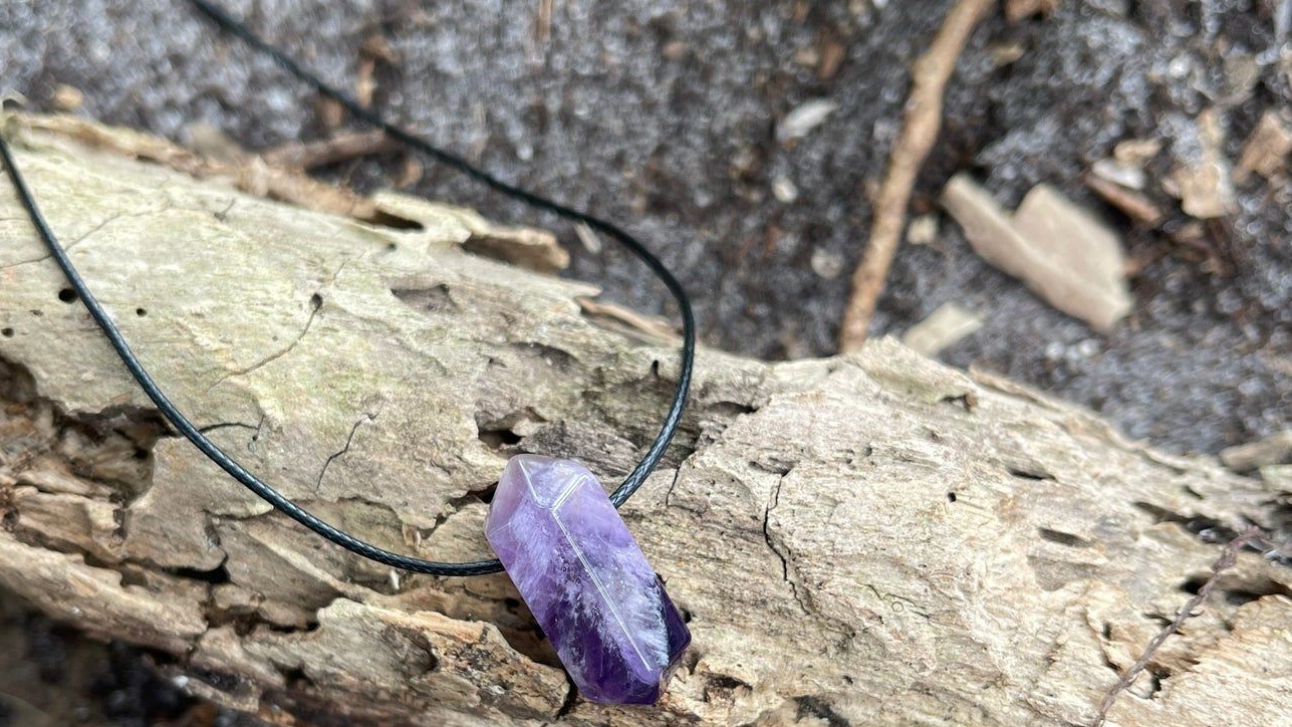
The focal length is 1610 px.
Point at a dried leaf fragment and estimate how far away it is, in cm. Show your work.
Pixel: (1047, 249)
Edge pixels: (947, 185), (1129, 302)
Apparent size = √((1129 − 947)² + (302 − 185)²) = 216 px
Real size ≈ 3.3 cm
Depth = focal length × real size / apparent size = 1610 × 3.3 / 216 = 24.6 cm
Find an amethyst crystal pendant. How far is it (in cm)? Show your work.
Pixel: (584, 578)
Edge pixels: (515, 460), (654, 700)
Apparent size = √((654 − 515)² + (700 − 460)²) = 277 px
Real size ≈ 3.1 cm
Depth = focal length × real size / apparent size = 1610 × 3.1 / 277 = 18.0 cm
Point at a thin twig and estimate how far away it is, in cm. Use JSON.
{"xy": [931, 111], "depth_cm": 24.7}
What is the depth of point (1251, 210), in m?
0.24
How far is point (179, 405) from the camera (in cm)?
19.2
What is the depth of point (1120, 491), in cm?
19.4
